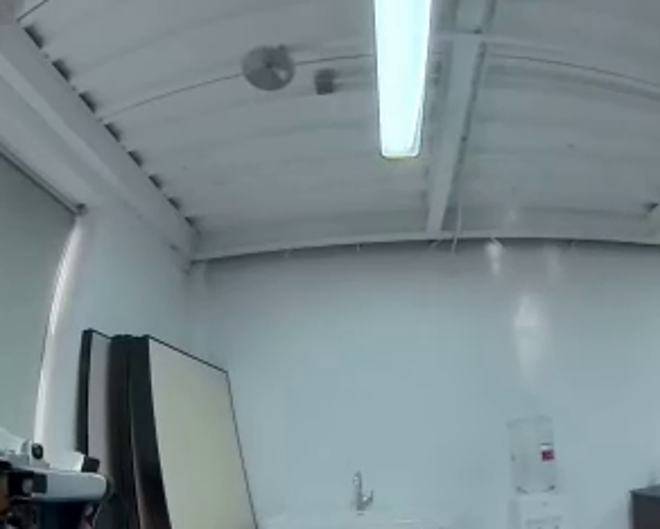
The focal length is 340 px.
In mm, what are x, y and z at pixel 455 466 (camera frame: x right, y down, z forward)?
(839, 1308, 1878)

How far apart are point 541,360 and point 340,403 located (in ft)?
4.993

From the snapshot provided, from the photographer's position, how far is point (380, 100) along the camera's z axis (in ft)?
4.809

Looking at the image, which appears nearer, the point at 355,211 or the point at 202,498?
the point at 202,498

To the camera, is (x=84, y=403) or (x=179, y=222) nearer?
(x=84, y=403)

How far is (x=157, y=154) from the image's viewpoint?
2.190 m

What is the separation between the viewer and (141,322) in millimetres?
2190

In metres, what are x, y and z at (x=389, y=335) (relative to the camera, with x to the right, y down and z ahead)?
(0.435, 0.506, 2.425)

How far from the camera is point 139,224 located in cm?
237.8

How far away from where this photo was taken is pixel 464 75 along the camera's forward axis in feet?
4.903

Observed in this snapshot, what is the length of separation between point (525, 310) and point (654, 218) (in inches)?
58.59

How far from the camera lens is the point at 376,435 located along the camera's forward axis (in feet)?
6.833

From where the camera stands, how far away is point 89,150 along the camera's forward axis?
180.9 centimetres

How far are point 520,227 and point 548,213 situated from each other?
295 mm

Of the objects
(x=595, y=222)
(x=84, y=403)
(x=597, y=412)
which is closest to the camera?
(x=84, y=403)

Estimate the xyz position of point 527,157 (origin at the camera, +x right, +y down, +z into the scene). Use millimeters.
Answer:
(1260, -775, 2113)

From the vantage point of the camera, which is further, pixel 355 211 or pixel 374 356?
pixel 355 211

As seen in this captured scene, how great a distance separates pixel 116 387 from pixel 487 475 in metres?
2.356

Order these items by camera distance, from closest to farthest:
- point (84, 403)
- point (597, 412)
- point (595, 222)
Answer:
point (84, 403), point (597, 412), point (595, 222)

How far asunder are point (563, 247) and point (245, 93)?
8.435 ft

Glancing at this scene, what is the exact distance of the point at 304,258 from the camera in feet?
9.443

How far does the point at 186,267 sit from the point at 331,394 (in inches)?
65.85

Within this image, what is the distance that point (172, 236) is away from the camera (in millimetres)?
2646
